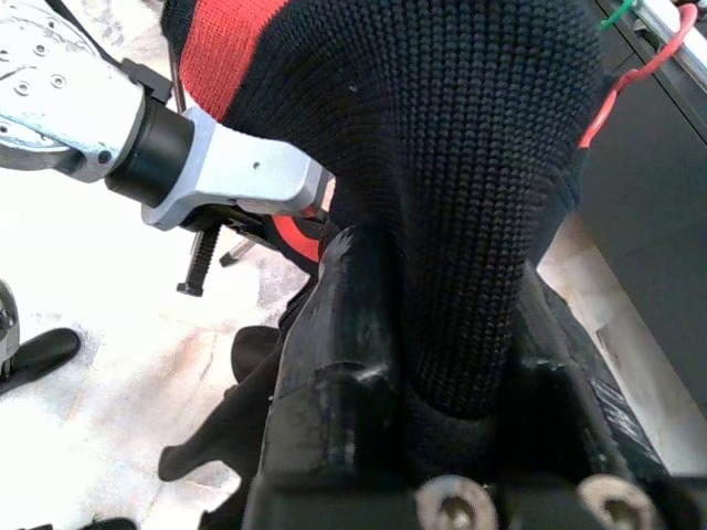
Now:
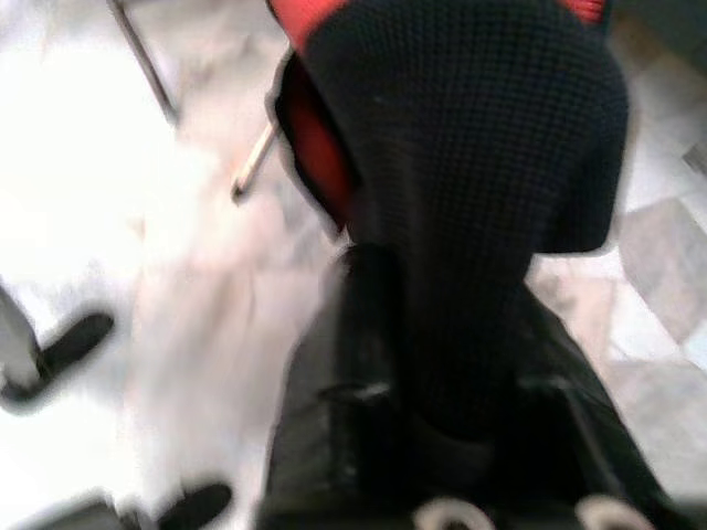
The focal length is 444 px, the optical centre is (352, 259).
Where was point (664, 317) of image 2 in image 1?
hidden
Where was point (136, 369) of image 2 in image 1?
[86, 392]
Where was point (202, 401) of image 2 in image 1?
[138, 439]
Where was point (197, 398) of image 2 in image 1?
[134, 434]
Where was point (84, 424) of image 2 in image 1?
[19, 433]
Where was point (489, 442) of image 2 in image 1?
on the gripper
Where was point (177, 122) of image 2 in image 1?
hidden
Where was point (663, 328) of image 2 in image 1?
hidden
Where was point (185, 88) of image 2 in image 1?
hidden
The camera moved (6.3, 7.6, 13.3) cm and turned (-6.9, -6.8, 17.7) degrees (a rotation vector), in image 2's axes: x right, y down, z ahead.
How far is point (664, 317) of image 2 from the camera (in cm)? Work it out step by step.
Match in image 1: hidden, so can't triangulate
Depth by eye ≈ 81.3 cm
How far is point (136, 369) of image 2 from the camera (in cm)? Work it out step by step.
Match in image 1: (86, 392)
Lens distortion: small
Without the rotation = (86, 392) rotated by (6.9, 6.8, -17.7) degrees = (200, 390)
Disparity in x = 200 − 136 = 64 px
Pixels from centre = 200 − 352 = -152 px
Depth = (focal length × move right − pixels from centre × move ahead) ÷ disparity = (444 × 6.3 − (-152) × 13.3) ÷ 64 = (2797.2 − (-2021.6)) ÷ 64 = 4818.8 ÷ 64 = 75.3 cm
